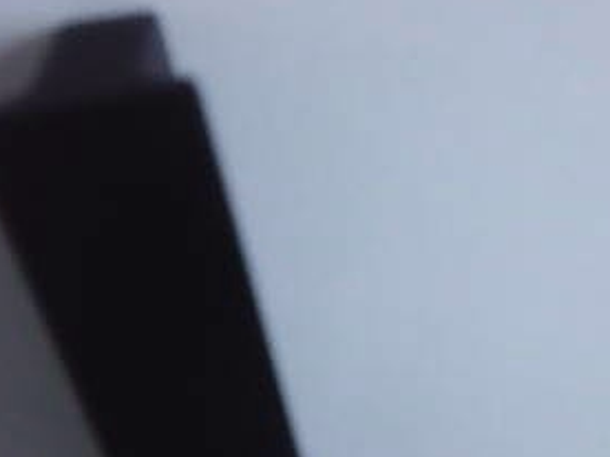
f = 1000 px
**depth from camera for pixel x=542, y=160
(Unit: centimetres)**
About 7.6 cm from the camera.

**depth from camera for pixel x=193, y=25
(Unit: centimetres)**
About 7.1 cm from the camera.

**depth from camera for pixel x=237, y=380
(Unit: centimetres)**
About 6.6 cm from the camera.

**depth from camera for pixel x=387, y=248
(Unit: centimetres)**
About 7.9 cm from the camera.

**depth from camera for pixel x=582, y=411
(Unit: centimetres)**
About 8.7 cm from the camera.

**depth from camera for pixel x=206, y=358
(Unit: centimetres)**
About 6.5 cm from the camera.

